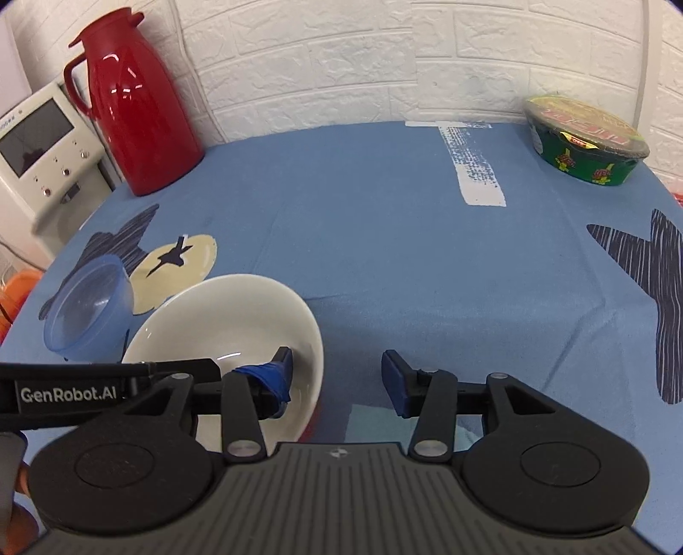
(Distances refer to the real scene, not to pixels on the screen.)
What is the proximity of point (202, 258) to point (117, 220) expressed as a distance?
0.774 ft

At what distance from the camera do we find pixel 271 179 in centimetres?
33.6

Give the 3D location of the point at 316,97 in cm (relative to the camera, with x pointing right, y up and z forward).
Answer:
(-3.2, 25.1, 39.2)

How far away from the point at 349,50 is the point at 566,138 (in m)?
0.280

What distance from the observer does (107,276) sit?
24.1 centimetres

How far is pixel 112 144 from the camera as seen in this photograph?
35.6 cm

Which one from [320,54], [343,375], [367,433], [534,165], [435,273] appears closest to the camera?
[367,433]

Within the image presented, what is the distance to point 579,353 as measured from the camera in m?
0.144

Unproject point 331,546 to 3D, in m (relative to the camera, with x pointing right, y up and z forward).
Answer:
(-0.001, -0.038, 0.034)

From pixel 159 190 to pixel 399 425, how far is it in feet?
1.428

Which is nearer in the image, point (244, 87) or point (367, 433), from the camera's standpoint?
point (367, 433)

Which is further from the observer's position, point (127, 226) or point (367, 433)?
point (127, 226)

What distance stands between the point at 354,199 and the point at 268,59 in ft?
0.872

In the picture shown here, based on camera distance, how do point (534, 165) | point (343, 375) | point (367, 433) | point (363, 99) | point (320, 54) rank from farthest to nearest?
1. point (363, 99)
2. point (320, 54)
3. point (534, 165)
4. point (343, 375)
5. point (367, 433)

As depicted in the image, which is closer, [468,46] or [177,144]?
[468,46]

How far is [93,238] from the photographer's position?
35.7 cm

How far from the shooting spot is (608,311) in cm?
15.5

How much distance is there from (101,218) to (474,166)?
52.5 cm

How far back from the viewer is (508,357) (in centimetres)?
15.5

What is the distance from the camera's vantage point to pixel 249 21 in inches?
12.28

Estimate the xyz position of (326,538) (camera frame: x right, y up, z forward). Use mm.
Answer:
(-2, -38, 35)

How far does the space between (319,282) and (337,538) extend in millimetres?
188

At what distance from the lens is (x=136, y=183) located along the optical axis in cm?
39.6
